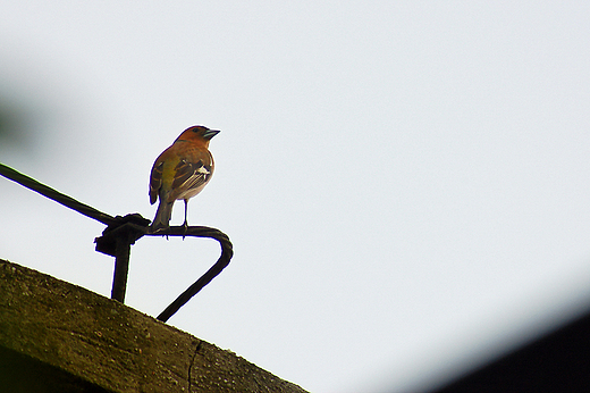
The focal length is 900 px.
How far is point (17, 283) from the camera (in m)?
0.58
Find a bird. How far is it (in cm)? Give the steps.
Pixel: (180, 173)
Endpoints: (152, 231), (204, 126)
Apparent span = √((204 − 152)² + (231 − 126)²) = 117 px
True span ≈ 14.0 cm
Depth = focal length × true span ÷ apparent span = 900 × 14.0 ÷ 117 = 107.7 cm
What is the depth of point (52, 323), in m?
0.58
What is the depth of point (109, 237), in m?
0.63
